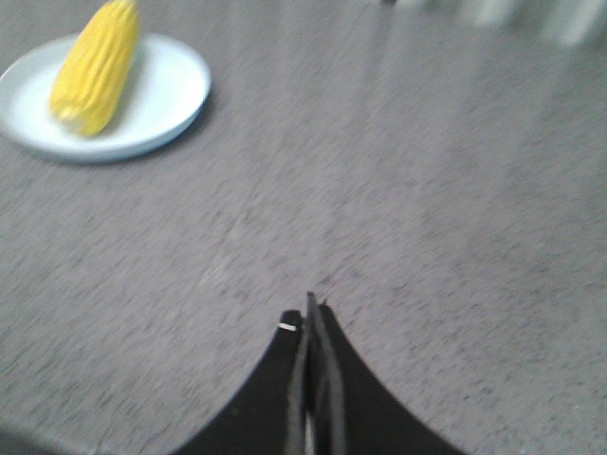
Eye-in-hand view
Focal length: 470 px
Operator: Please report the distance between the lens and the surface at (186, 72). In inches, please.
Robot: 18.9 in
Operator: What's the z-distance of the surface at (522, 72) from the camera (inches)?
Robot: 22.6 in
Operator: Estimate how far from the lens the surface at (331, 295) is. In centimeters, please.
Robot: 32.5 cm
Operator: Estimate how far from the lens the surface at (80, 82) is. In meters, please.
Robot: 0.390 m
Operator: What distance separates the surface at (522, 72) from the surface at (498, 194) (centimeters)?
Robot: 24.2 cm
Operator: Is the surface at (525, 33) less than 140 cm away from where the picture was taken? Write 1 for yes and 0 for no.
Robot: 1
